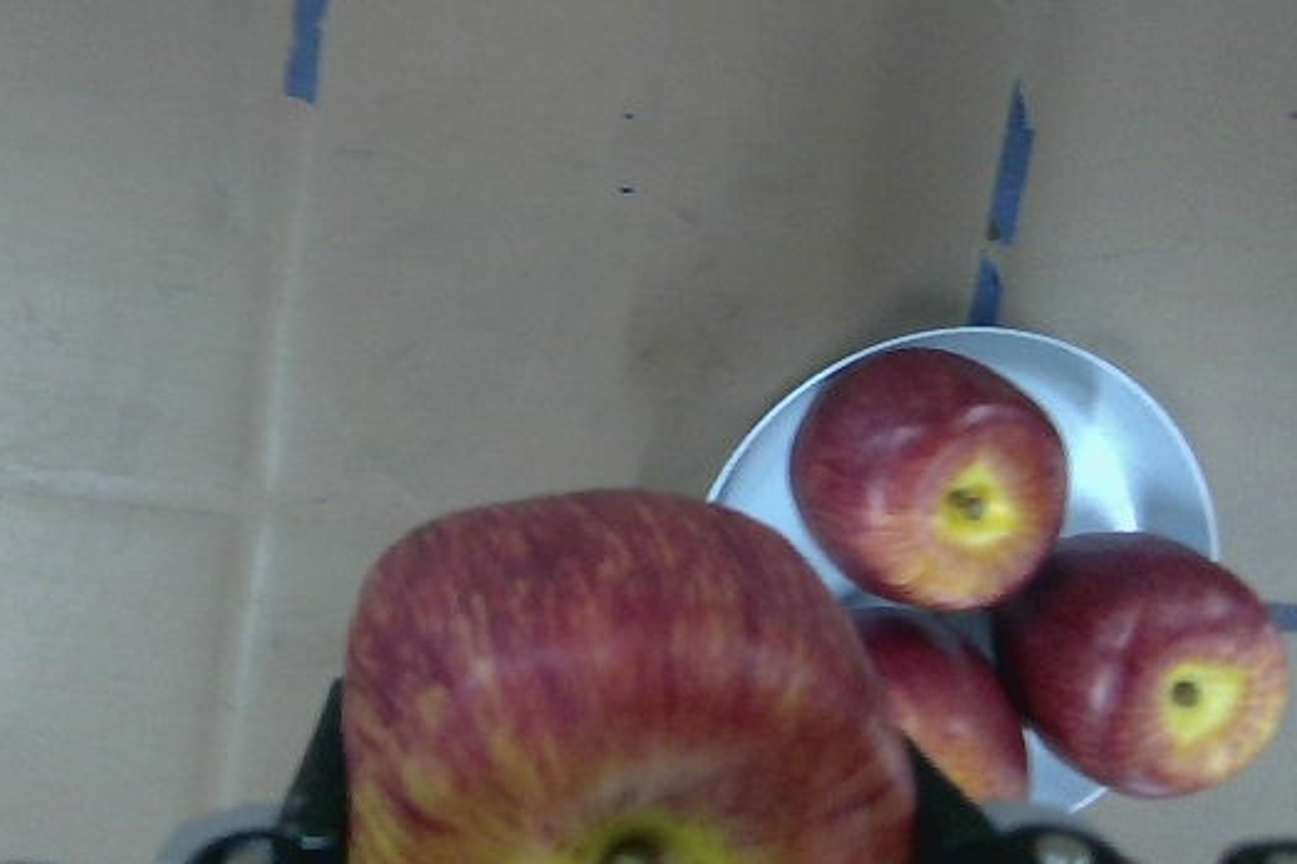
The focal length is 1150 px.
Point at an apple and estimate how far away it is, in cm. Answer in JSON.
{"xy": [617, 701], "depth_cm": 12.4}
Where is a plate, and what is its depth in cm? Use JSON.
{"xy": [1129, 454], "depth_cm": 39.2}
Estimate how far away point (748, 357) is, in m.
0.388
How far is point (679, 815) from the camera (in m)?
0.123
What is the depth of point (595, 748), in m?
0.122
